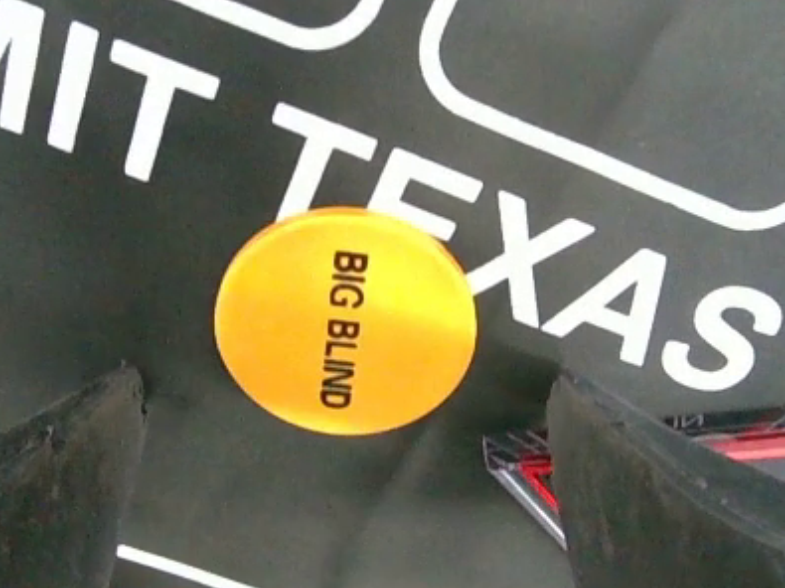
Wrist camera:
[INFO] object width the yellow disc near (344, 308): 47 mm
